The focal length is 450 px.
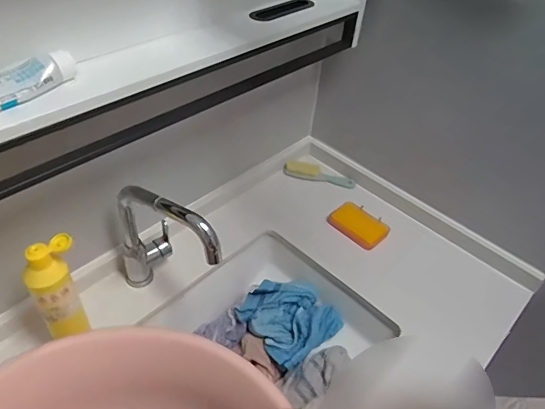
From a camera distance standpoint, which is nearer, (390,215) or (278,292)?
(278,292)

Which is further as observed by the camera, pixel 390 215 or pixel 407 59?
pixel 390 215

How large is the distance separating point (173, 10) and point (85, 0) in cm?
11.2

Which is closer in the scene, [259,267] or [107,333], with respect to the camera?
[107,333]

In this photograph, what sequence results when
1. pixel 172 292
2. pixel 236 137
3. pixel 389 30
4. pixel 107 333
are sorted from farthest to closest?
pixel 236 137
pixel 172 292
pixel 389 30
pixel 107 333

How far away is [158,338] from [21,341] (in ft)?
1.054

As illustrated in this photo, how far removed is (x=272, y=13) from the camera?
2.292 ft

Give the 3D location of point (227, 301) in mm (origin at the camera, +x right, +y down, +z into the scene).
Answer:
(-95, 205, 950)

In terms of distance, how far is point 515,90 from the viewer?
68.7cm

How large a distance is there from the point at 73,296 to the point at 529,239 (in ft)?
2.576

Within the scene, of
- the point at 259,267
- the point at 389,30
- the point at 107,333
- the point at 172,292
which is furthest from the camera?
the point at 259,267

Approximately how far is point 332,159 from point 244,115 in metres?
0.231

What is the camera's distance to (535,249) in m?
0.833

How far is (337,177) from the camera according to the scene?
3.304 ft

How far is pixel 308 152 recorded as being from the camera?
1.039 metres

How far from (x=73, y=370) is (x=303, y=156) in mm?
671

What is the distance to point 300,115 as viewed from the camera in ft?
3.481

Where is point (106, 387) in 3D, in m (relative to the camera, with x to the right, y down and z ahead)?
(-0.207, 0.228, 0.562)

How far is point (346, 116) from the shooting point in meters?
1.016

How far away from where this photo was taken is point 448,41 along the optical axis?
24.59 inches

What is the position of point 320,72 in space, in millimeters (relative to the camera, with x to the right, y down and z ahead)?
(102, -281, 957)

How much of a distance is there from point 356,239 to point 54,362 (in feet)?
1.900

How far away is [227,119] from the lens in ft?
3.483
